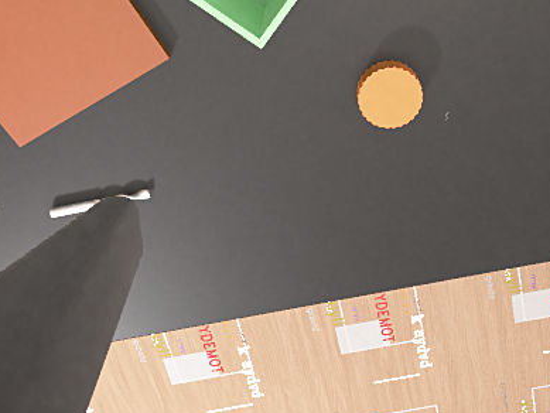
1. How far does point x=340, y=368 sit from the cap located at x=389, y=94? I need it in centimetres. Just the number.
132.7
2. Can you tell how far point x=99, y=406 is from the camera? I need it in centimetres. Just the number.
177.3
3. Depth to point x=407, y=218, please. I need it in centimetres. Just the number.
49.7
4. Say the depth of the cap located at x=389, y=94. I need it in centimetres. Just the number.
44.6
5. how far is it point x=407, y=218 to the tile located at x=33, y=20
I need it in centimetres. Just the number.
24.4
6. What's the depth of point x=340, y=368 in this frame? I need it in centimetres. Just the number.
170.9
